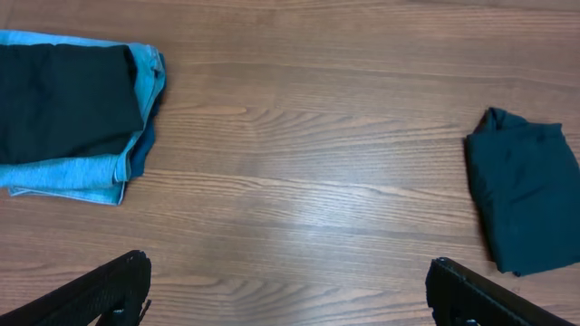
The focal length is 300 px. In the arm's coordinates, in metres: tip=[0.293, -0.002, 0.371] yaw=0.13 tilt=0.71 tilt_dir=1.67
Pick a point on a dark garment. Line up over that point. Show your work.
Dark garment: pixel (71, 117)
Going straight down, the gripper lands at: (282, 244)
Error right in the picture ≈ -0.291 m
Error up in the picture ≈ 0.165 m
Picture right, in the arm's axes = (cos(yaw), sin(yaw)) = (cos(0.13), sin(0.13)) = (0.992, 0.130)
Picture up, in the arm's axes = (-sin(yaw), cos(yaw)) = (-0.130, 0.992)
Move = error right × picture right + error up × picture up = -0.291 × (0.992, 0.130) + 0.165 × (-0.130, 0.992) = (-0.310, 0.126) m
New position = tip + move = (0.293, -0.002) + (-0.310, 0.126) = (-0.017, 0.124) m
Length of the move = √((-0.310)² + 0.126²) = 0.335 m
Lined up to begin with (within 0.02 m)? 0.335 ≥ 0.02, so no
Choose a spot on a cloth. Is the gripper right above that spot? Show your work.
Cloth: pixel (87, 179)
Going straight down, the gripper lands at: (282, 244)
Error right in the picture ≈ -0.284 m
Error up in the picture ≈ 0.088 m
Picture right, in the arm's axes = (cos(yaw), sin(yaw)) = (cos(0.13), sin(0.13)) = (0.992, 0.130)
Picture up, in the arm's axes = (-sin(yaw), cos(yaw)) = (-0.130, 0.992)
Move = error right × picture right + error up × picture up = -0.284 × (0.992, 0.130) + 0.088 × (-0.130, 0.992) = (-0.293, 0.050) m
New position = tip + move = (0.293, -0.002) + (-0.293, 0.050) = (0.000, 0.048) m
Length of the move = √((-0.293)² + 0.050²) = 0.297 m
Lined up (within 0.02 m)? 0.297 ≥ 0.02, so no
